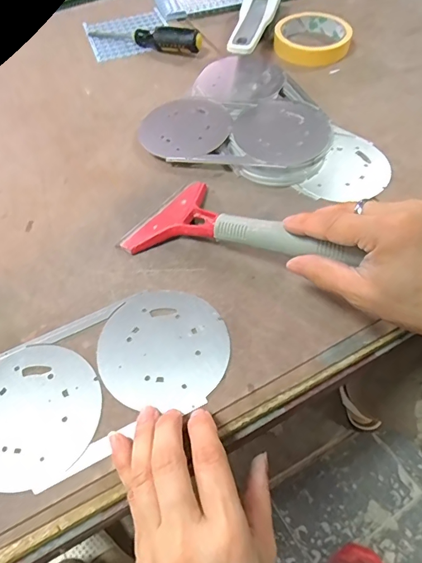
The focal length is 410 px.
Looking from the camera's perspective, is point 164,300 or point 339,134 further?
point 339,134

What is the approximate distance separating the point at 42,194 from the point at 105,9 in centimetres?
38.0

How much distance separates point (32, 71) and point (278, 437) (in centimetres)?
68.5

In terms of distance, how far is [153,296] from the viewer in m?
0.326

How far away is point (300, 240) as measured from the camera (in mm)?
295

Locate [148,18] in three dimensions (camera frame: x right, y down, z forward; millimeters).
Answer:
(-89, -375, 584)

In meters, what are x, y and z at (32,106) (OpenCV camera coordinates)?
(-0.211, -0.206, 0.484)

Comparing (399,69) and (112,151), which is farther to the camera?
(399,69)

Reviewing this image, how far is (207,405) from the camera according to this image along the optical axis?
0.911ft

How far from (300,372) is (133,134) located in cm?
30.6

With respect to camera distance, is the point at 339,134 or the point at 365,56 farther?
the point at 365,56

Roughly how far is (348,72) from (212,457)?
480 millimetres

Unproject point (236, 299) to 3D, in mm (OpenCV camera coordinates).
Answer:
(21, 14, 325)

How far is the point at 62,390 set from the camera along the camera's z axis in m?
0.284

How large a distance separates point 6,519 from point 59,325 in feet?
0.423

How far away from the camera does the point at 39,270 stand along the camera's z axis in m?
0.345

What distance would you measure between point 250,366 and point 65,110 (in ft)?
1.228

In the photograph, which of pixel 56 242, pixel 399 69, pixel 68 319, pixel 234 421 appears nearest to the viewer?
pixel 234 421

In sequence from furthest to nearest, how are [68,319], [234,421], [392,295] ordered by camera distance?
[68,319]
[234,421]
[392,295]

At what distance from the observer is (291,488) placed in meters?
0.937

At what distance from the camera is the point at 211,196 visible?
0.391m

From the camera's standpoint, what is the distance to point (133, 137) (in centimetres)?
43.9

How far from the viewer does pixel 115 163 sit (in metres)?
0.420
